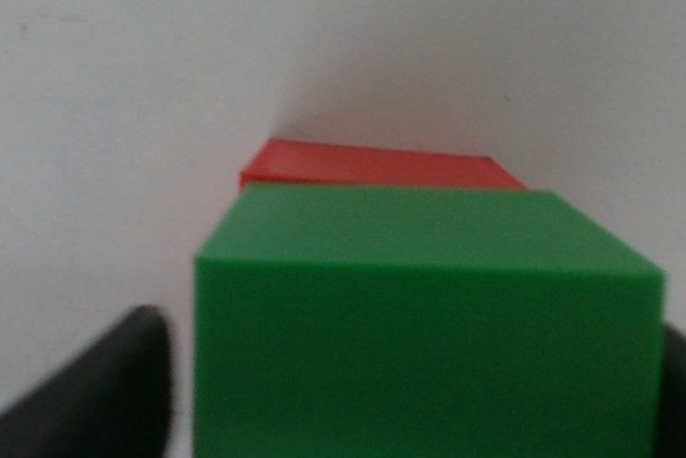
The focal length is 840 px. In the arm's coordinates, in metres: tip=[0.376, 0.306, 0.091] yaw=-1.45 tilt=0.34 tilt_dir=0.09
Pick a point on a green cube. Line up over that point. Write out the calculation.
Green cube: at (430, 334)
Going straight down, the gripper lands at: (379, 378)
Error right in the picture ~ 0.004 m
Error up in the picture ~ 0.014 m
Picture right, in the arm's axes = (cos(yaw), sin(yaw)) = (cos(-1.45), sin(-1.45)) = (0.121, -0.993)
Picture up, in the arm's axes = (-sin(yaw), cos(yaw)) = (0.993, 0.121)
Move = error right * picture right + error up * picture up = 0.004 * (0.121, -0.993) + 0.014 * (0.993, 0.121) = (0.014, -0.002) m
Goal = tip + move = (0.376, 0.306) + (0.014, -0.002) = (0.390, 0.304) m
Distance to move = sqrt(0.014**2 + (-0.002)**2) = 0.014 m
Lined up before the move (within 0.02 m)? 0.014 < 0.02, so yes
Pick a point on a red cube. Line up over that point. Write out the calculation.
Red cube: at (378, 164)
Going straight down, the gripper lands at: (379, 378)
Error right in the picture ~ 0.003 m
Error up in the picture ~ 0.029 m
Picture right, in the arm's axes = (cos(yaw), sin(yaw)) = (cos(-1.45), sin(-1.45)) = (0.121, -0.993)
Picture up, in the arm's axes = (-sin(yaw), cos(yaw)) = (0.993, 0.121)
Move = error right * picture right + error up * picture up = 0.003 * (0.121, -0.993) + 0.029 * (0.993, 0.121) = (0.029, 0.001) m
Goal = tip + move = (0.376, 0.306) + (0.029, 0.001) = (0.405, 0.307) m
Distance to move = sqrt(0.029**2 + 0.001**2) = 0.029 m
Lined up before the move (within 0.02 m)? 0.029 >= 0.02, so no
